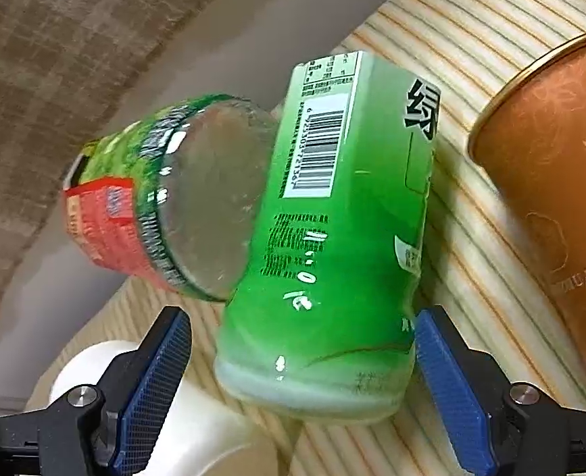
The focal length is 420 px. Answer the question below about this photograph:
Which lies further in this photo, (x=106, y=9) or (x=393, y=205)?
(x=106, y=9)

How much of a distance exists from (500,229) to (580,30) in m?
0.098

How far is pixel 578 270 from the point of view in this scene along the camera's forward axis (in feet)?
0.279

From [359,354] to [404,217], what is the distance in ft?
0.141

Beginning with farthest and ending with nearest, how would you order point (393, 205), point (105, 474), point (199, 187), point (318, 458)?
1. point (318, 458)
2. point (199, 187)
3. point (393, 205)
4. point (105, 474)

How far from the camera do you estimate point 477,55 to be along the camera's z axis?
0.161 metres

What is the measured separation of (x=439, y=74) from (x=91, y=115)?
7.32 inches

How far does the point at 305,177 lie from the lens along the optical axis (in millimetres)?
124

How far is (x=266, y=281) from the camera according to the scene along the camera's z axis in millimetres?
117

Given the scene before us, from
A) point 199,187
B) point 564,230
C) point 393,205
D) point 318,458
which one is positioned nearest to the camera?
point 564,230

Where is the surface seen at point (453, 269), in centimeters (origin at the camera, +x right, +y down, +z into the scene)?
(6.0, 1.2, 14.9)

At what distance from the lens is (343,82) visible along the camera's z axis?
12.6 centimetres

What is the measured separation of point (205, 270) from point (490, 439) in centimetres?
10.8

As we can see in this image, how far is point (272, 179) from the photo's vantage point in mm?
131

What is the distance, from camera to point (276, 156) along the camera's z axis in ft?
0.435

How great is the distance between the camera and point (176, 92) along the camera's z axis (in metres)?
0.225

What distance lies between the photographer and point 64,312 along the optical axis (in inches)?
12.52

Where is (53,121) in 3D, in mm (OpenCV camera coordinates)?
(-135, -63, 200)

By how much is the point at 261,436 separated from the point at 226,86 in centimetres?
19.3

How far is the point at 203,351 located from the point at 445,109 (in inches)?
6.64

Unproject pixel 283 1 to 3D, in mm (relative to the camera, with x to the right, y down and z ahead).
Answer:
(-6, -135, 210)

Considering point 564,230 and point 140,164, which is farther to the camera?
point 140,164

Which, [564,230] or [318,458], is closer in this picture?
[564,230]
